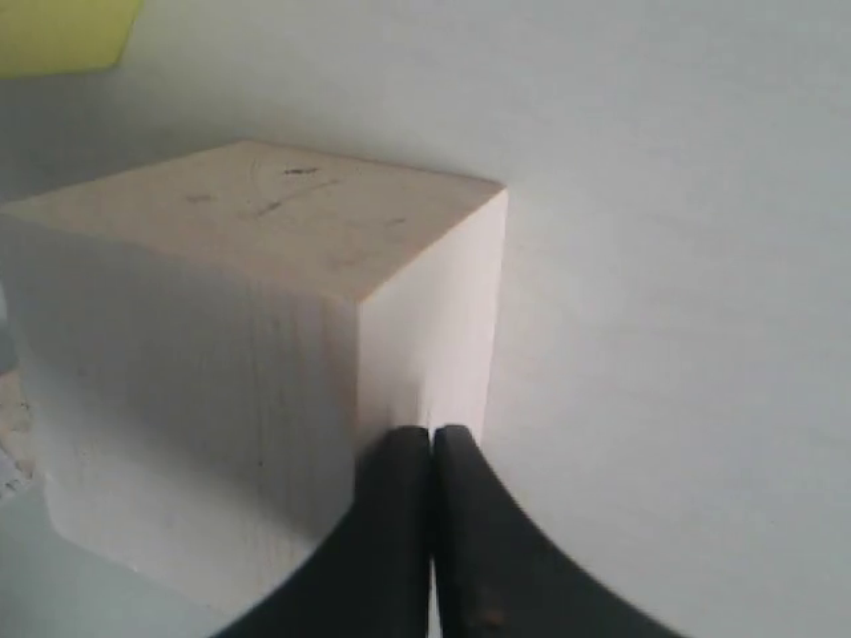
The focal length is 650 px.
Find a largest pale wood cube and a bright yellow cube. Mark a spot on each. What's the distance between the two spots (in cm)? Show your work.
Largest pale wood cube: pixel (232, 313), depth ≈ 10.2 cm
Bright yellow cube: pixel (48, 36), depth ≈ 16.8 cm
Gap in the image plane ≈ 9.5 cm
Depth gap = 16.8 - 10.2 = 6.6 cm
Straight-line distance = sqrt(gap in the image plane^2 + depth gap^2) = sqrt(9.5^2 + 6.6^2) = 11.6 cm
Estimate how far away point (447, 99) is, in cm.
15.9
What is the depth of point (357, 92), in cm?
16.8
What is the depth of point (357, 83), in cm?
16.7
